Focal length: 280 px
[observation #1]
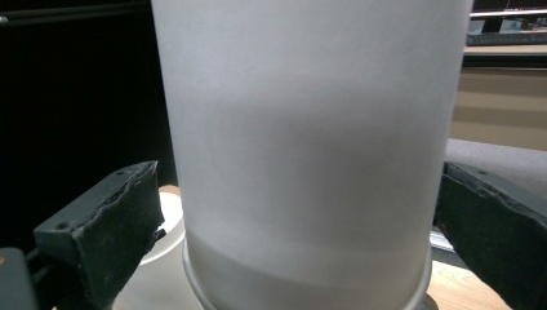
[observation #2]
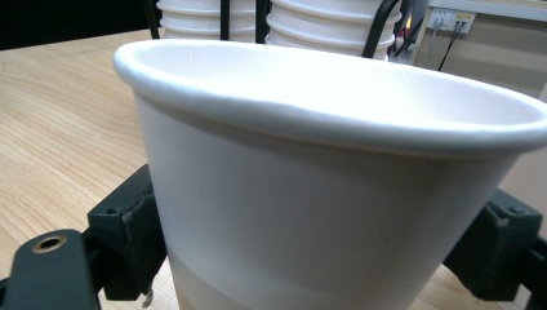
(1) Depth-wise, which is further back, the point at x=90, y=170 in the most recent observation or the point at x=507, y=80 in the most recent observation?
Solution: The point at x=507, y=80 in the most recent observation is deeper.
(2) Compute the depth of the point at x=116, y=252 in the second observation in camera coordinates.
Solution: Approximately 0.06m.
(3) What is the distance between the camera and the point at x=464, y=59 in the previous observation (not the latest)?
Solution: About 0.90m from the camera.
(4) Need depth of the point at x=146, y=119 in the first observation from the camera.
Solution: About 1.32m.
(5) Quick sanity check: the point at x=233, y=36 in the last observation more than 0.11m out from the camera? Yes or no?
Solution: Yes
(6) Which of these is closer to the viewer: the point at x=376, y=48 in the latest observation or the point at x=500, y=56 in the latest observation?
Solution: The point at x=376, y=48 in the latest observation is nearer.
